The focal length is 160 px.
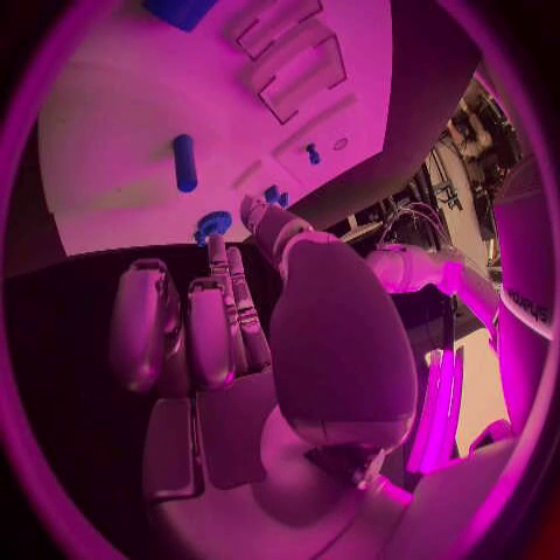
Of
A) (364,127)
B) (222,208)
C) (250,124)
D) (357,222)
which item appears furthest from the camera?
(357,222)

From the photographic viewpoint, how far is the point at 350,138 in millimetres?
176

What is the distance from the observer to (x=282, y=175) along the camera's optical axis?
21.6 centimetres

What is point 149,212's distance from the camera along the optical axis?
0.510 ft

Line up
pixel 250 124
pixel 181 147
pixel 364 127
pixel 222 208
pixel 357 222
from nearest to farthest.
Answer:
1. pixel 181 147
2. pixel 250 124
3. pixel 364 127
4. pixel 222 208
5. pixel 357 222

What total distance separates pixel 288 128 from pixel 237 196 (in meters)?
0.115

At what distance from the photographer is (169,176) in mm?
126

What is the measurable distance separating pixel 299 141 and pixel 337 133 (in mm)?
56

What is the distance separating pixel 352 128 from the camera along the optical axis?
0.160 metres

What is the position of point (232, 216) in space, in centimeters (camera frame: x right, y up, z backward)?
(-8.0, 9.2, -27.6)

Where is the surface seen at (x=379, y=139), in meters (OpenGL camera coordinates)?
(0.174, 0.188, -0.192)

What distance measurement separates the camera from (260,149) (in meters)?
0.158

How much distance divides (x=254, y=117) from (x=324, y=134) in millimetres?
91

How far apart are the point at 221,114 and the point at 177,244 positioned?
0.236 metres

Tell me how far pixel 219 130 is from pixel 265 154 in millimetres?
67

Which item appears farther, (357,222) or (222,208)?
(357,222)

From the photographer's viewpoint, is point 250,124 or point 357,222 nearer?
point 250,124

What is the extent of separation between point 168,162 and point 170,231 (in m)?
0.137

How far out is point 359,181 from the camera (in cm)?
33.9

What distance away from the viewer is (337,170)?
258mm

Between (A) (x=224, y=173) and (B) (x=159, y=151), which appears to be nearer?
(B) (x=159, y=151)

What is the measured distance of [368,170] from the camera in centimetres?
29.5

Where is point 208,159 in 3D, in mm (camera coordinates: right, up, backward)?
(-71, 100, -138)
